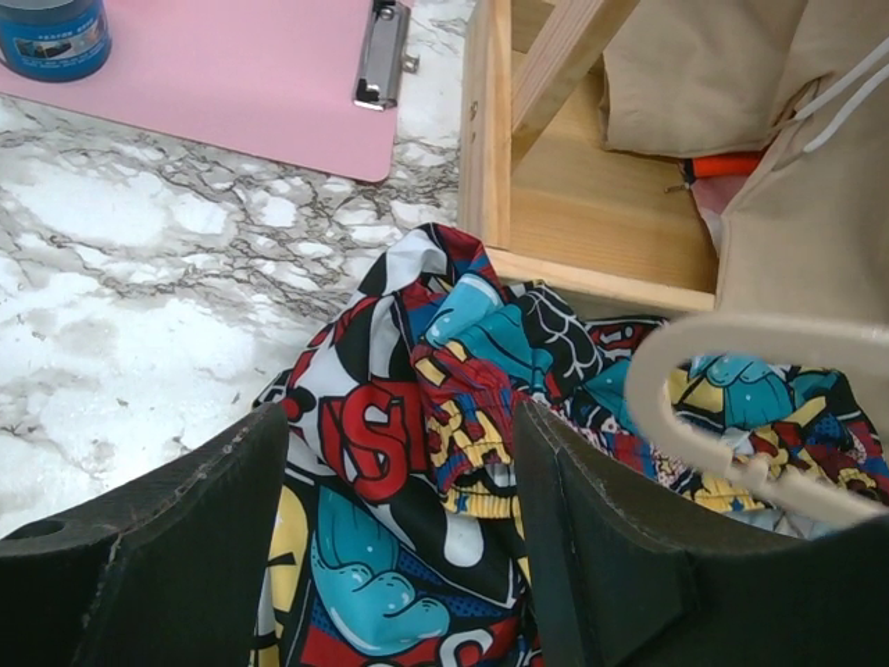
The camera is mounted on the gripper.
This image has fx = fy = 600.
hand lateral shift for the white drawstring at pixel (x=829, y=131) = Right 243 mm.
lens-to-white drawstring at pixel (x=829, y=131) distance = 349 mm.
